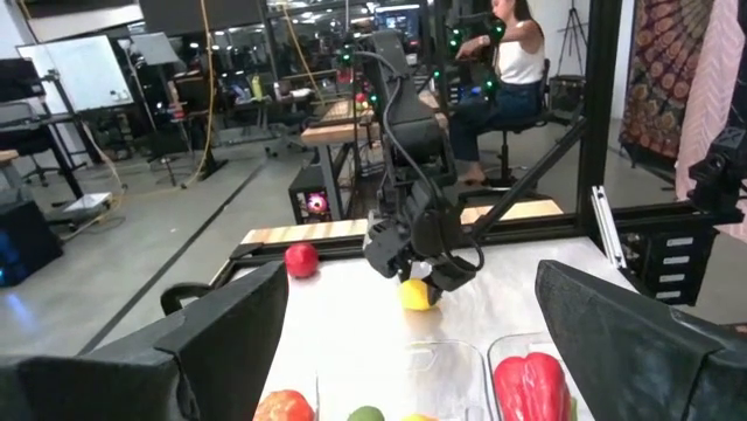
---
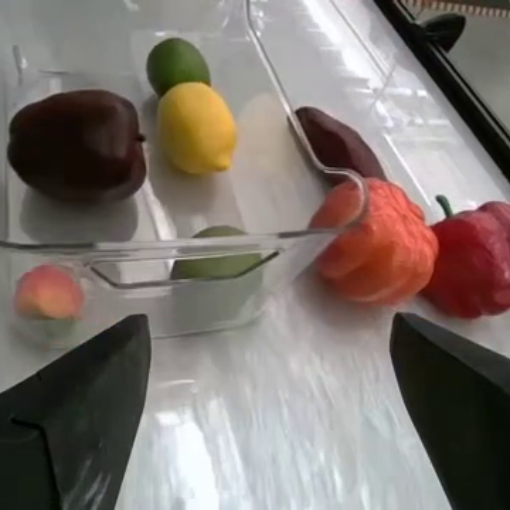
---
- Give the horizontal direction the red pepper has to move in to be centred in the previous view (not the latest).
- left
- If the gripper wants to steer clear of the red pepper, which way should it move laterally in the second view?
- left
